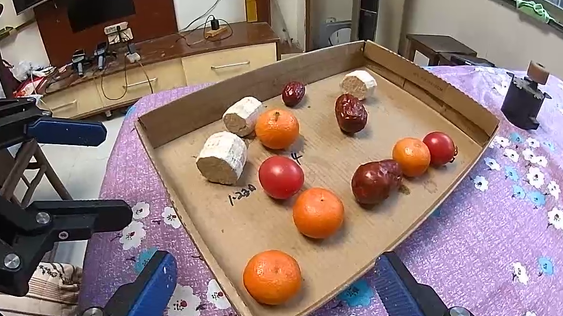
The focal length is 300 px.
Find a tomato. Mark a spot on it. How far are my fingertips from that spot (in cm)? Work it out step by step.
Where the fingertips would meet: at (276, 256), depth ~ 12.9 cm
Tomato: at (280, 177), depth ~ 20.1 cm
Ahead = object depth - fingertip depth = 20.1 - 12.9 = 7.2 cm
Right of the fingertips ~ 0.3 cm
Down from the fingertips ~ -3.5 cm
Straight-line distance = sqrt(ahead**2 + right**2 + down**2) = sqrt(7.2**2 + 0.3**2 + (-3.5)**2) = 8.0 cm
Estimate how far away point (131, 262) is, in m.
0.180
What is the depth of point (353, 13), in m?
1.741
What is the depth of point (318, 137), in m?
0.264
